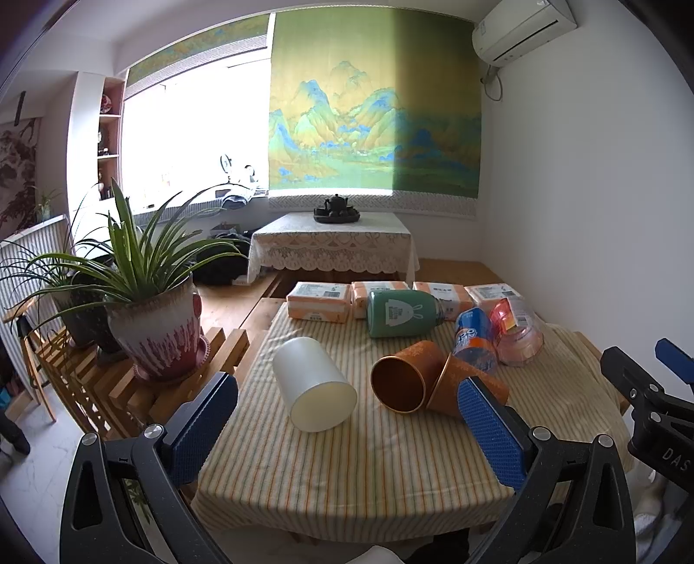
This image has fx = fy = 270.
Compute the depth difference, the spot at <562, 393> minus the striped tablecloth located at <368, 469>. [metres]
approximately 0.06 m
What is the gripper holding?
Nothing
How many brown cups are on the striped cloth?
There are two brown cups on the striped cloth.
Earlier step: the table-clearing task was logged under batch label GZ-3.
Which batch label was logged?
The batch label logged was GZ-3.
Give me the depth of the potted plant located at <152, 321>. [metres]
approximately 0.27 m
How far into the scene is the spot at <559, 258>, counting from the camera, in metres?
approximately 0.94 m
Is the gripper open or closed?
The gripper is open.
